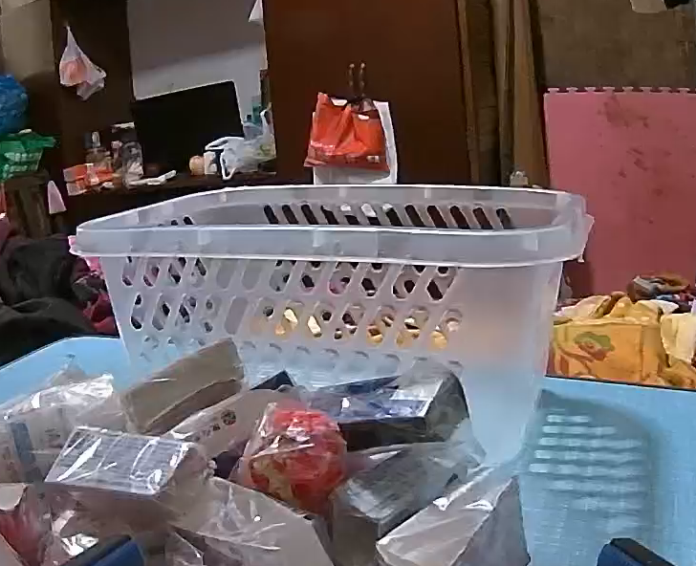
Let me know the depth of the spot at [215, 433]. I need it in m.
0.31 meters
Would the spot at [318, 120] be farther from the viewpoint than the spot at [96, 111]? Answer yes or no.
No
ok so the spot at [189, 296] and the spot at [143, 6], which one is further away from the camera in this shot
The spot at [143, 6]
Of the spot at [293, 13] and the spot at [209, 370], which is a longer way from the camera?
The spot at [293, 13]
